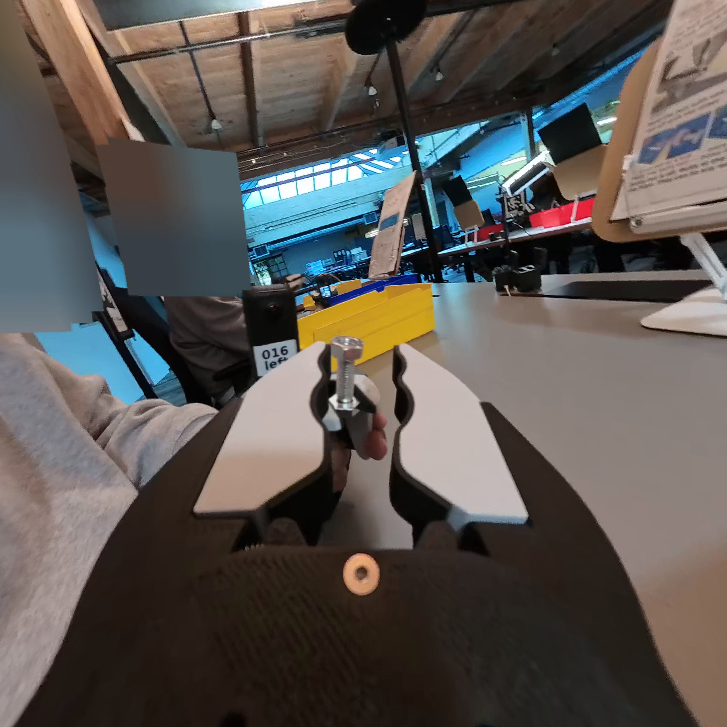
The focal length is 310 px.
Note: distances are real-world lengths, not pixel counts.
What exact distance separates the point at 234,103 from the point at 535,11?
415.8cm

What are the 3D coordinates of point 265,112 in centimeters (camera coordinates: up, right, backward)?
(379.0, -147.9, -460.8)

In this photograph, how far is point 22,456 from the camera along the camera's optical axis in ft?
0.809

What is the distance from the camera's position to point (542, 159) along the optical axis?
76.25 inches

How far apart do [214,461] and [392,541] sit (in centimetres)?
20.3

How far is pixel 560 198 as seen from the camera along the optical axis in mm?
2495

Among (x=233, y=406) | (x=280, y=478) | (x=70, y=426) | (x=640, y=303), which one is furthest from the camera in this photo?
(x=640, y=303)

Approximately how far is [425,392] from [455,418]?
1.4 cm

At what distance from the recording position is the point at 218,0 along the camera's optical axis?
1.759 metres

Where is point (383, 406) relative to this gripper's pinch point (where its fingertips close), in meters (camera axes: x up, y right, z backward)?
(-0.068, 0.029, -0.289)

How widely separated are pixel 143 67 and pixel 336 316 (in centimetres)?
445.0

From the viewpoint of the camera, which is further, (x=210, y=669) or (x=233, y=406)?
(x=233, y=406)

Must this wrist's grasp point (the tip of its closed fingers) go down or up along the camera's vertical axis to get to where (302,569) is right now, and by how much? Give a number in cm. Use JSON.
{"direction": "down", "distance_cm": 4.2}

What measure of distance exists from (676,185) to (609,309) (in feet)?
0.715

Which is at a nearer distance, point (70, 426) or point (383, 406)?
point (70, 426)

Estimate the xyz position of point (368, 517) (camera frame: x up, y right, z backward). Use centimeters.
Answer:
(-13.2, 0.4, -26.1)

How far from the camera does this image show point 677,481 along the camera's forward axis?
21.0cm

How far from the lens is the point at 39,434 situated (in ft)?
0.851

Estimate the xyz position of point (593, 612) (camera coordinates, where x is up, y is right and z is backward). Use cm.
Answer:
(-4.1, 3.8, -5.0)

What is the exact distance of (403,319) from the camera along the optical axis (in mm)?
638

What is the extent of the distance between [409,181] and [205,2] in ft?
5.618

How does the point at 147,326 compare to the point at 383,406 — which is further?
the point at 147,326

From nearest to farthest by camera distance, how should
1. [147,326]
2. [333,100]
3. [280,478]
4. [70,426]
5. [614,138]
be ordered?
1. [280,478]
2. [70,426]
3. [614,138]
4. [147,326]
5. [333,100]

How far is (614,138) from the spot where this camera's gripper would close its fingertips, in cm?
50.9

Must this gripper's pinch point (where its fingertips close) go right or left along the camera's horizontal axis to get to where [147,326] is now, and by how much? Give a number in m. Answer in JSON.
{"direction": "left", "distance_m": 0.707}

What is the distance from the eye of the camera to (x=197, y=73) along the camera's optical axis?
3.421m

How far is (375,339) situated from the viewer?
0.605 m
